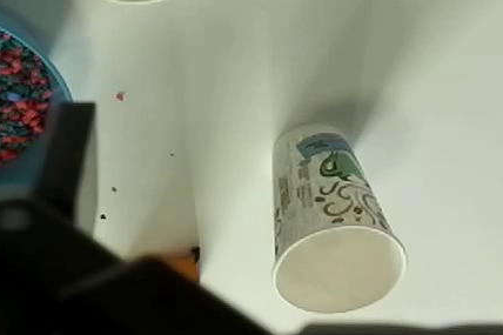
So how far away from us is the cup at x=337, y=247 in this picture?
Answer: About 0.555 m.
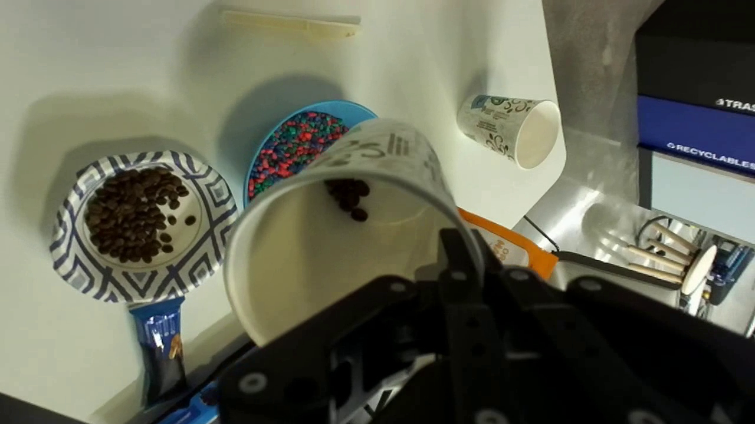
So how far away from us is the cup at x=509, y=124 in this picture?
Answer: About 0.521 m.
